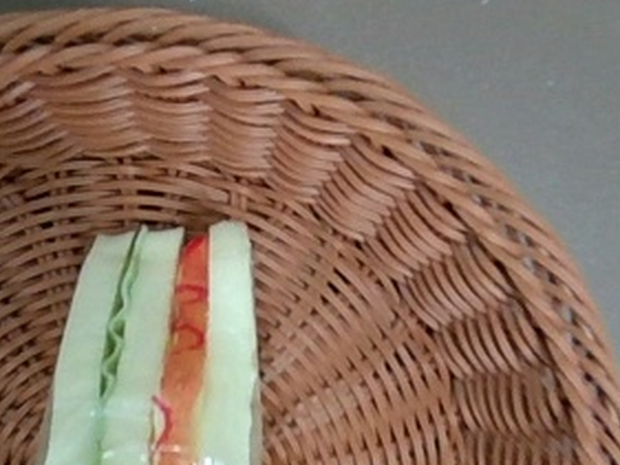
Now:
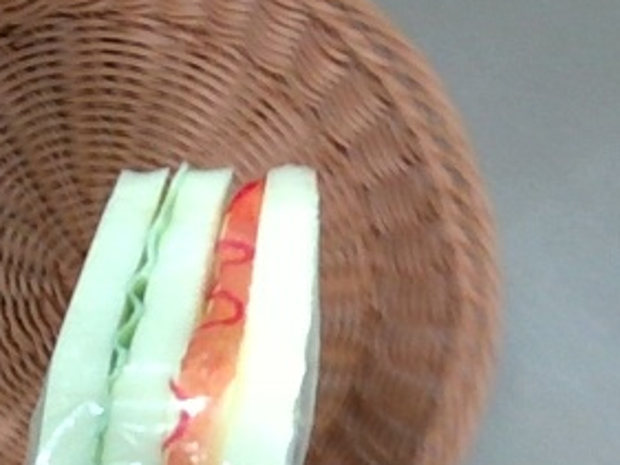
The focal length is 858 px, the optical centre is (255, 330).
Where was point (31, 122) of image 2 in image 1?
[42, 288]
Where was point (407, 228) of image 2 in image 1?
[514, 434]
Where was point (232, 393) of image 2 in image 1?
moved
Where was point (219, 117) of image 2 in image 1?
[280, 289]
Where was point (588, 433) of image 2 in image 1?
out of view
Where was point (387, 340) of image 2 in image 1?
out of view
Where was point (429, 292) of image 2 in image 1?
out of view
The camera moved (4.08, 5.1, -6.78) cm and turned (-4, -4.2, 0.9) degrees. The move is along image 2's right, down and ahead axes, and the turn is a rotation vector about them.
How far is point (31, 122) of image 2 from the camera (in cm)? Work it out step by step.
Match in image 1: (42, 288)
Lens distortion: small
With the camera's turn undone = (42, 288) rotated by (4, 4.2, -0.9) degrees = (106, 232)
Shift in y = 232 - 122 = 110 px
Pixels from centre = 232 - 330 = -98 px
Depth = (focal length * move down - pixels from centre * move ahead) / shift = (858 * 5.1 - (-98) * (-6.78)) / 110 = (4375.8 - 664.44) / 110 = 3711.36 / 110 = 33.7 cm
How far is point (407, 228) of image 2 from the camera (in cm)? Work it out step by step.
Match in image 1: (514, 434)
Lens distortion: small
With the camera's turn undone = (514, 434) rotated by (4, 4.2, -0.9) degrees = (584, 371)
Shift in x = 584 - 407 = 177 px
Pixels from centre = 584 - 255 = 329 px
Depth = (focal length * move right - pixels from centre * move ahead) / shift = (858 * 4.08 - 329 * (-6.78)) / 177 = (3500.64 - (-2230.62)) / 177 = 5731.26 / 177 = 32.4 cm
